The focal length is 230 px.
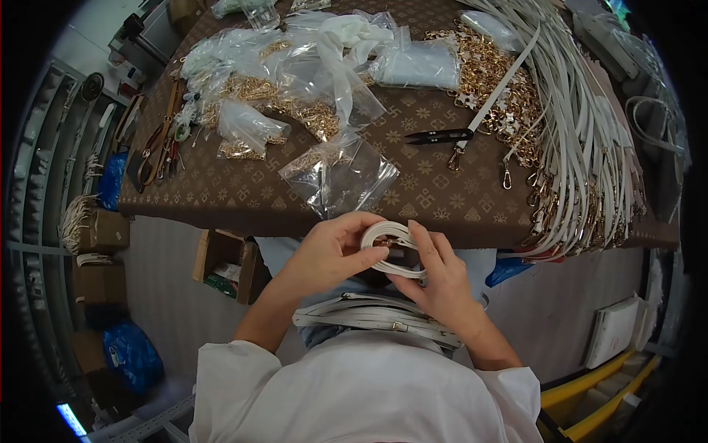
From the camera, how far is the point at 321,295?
1.571 ft

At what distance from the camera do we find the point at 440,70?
290mm

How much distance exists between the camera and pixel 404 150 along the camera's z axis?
31.2 centimetres

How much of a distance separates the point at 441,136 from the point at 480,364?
1.131ft

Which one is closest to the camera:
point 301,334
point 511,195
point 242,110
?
point 511,195

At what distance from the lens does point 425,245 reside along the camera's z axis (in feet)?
0.764

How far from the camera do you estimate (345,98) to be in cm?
31.8

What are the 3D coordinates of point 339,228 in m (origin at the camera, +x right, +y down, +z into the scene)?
(-0.014, 0.007, 0.235)

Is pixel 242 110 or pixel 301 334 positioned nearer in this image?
pixel 242 110

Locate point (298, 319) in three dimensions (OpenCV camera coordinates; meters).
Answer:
(-0.125, 0.223, 0.477)

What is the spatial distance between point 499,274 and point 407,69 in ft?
3.255

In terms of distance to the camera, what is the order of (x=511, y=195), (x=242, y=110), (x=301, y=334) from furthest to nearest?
1. (x=301, y=334)
2. (x=242, y=110)
3. (x=511, y=195)

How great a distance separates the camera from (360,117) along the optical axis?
33.1 centimetres

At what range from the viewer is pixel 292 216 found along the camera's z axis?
1.082 feet

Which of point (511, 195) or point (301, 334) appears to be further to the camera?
point (301, 334)

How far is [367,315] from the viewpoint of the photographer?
38.9cm

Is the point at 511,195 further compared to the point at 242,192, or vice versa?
the point at 242,192

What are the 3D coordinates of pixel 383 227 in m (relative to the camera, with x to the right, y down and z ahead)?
(0.033, 0.005, 0.251)

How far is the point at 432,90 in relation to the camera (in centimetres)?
31.7

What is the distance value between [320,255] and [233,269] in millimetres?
1022

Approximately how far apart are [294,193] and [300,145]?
0.081 m

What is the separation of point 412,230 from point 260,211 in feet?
0.761

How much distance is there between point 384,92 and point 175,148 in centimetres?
47.3
